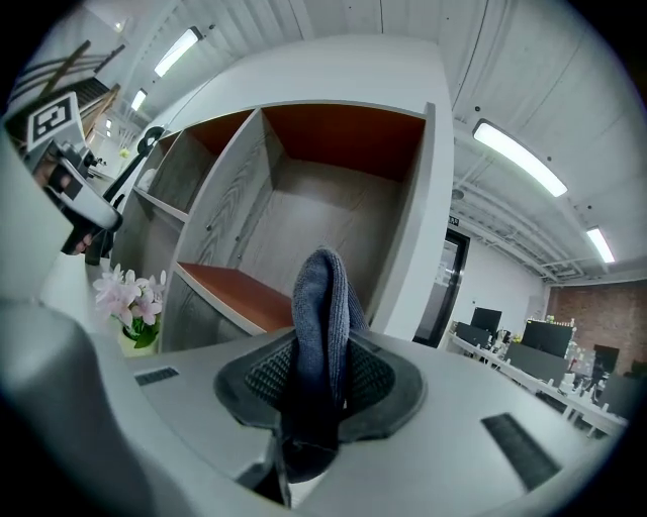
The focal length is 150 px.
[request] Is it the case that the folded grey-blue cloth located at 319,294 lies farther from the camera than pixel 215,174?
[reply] nope
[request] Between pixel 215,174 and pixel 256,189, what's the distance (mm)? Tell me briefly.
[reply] The distance of pixel 215,174 from pixel 256,189 is about 89 mm.
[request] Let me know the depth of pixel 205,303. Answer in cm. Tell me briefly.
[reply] The distance from the camera to pixel 205,303 is 23.0 cm.
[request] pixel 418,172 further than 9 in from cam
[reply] nope
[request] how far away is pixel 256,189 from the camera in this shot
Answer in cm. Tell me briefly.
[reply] The distance from the camera to pixel 256,189 is 25.8 cm.
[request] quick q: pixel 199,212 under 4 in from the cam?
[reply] nope
